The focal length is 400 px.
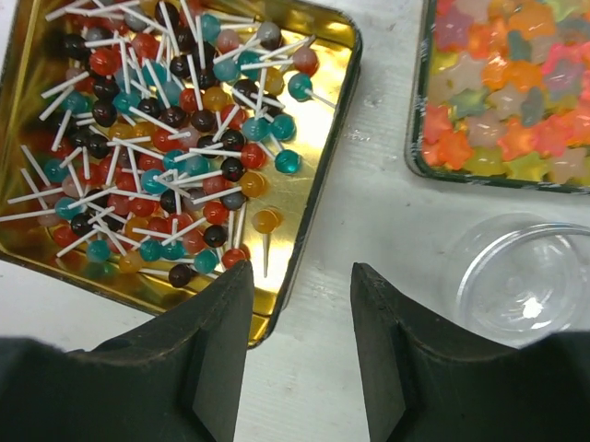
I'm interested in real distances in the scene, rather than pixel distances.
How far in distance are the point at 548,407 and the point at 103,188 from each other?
26.2 centimetres

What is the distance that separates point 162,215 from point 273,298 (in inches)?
3.40

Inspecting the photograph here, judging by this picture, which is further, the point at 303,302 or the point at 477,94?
the point at 303,302

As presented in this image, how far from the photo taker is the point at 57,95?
0.794ft

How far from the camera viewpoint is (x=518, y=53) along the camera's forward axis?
20.1cm

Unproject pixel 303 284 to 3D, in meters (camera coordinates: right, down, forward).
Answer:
(0.006, 0.039, 0.250)

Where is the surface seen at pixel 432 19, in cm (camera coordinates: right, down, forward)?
(6.2, -9.0, 17.5)

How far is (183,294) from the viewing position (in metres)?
0.249

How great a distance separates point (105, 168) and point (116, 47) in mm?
72

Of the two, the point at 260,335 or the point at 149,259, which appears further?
the point at 149,259

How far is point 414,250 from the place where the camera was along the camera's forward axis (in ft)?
0.773

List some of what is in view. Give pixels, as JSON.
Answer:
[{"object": "clear cup", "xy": [566, 285]}]

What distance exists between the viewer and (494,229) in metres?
0.227

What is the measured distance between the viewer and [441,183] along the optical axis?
22.9 cm

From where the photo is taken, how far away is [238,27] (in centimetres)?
22.7

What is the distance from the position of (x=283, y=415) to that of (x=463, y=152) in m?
0.198

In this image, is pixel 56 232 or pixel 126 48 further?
pixel 56 232

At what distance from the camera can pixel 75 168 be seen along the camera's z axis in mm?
253
